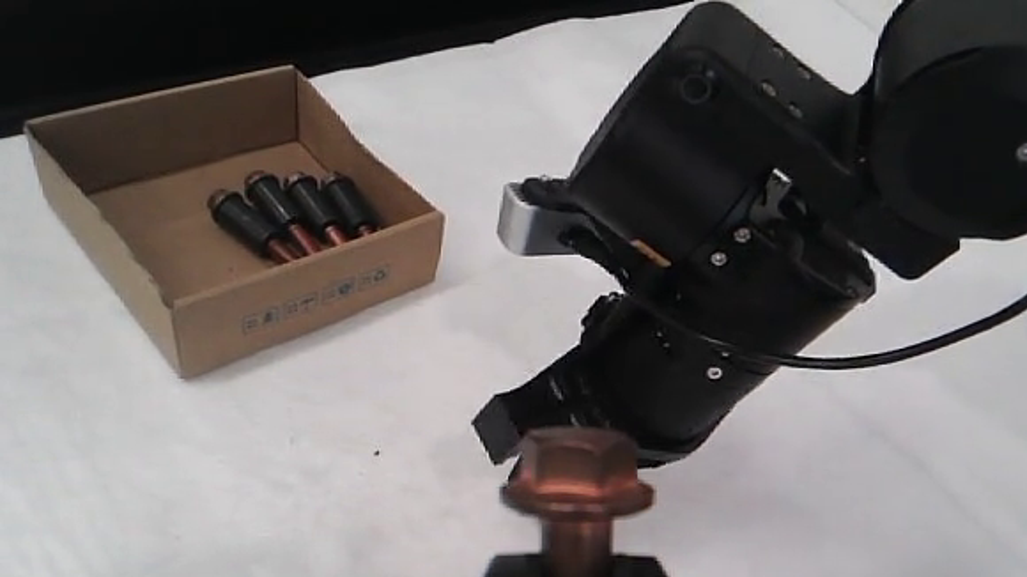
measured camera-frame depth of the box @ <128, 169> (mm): 493
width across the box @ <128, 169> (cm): 15.4
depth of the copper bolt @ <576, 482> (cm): 10.6
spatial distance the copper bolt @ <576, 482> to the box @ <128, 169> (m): 0.478
